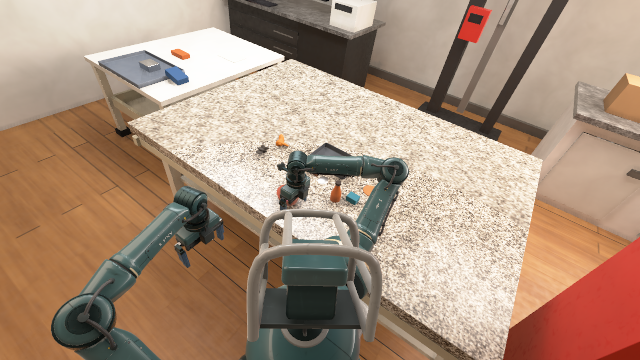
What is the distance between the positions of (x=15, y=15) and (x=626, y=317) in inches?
171.43

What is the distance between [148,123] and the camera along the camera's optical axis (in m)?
1.731

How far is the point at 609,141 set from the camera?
2410 mm

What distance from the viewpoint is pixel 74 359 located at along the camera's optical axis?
1.589 meters

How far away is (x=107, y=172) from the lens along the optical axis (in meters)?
2.603

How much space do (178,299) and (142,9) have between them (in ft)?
10.704

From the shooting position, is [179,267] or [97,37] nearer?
[179,267]

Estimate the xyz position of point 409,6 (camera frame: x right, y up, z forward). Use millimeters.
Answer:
(1244, 2412, 4108)

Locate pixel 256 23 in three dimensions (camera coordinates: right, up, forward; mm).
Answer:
(-850, 2094, 3954)

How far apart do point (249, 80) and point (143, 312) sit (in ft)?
5.660

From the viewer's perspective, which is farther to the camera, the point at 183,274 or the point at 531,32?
the point at 531,32

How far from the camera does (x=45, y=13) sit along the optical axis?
2.716 m

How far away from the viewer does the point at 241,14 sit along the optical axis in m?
4.024

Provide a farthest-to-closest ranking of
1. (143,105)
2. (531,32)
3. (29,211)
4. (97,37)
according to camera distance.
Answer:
(531,32) > (97,37) > (143,105) > (29,211)

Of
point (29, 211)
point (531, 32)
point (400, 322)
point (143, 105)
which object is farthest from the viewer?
point (531, 32)

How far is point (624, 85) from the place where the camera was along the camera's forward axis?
2.357 metres

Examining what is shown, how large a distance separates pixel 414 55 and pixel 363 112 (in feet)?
9.492

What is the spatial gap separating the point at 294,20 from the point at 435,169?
2.764 metres

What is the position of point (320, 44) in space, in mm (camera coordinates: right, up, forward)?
(6, 1638, 3571)

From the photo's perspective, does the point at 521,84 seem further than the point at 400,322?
Yes

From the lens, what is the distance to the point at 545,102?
3.771 metres

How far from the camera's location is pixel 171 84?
2294mm

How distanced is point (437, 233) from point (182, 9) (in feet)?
13.283
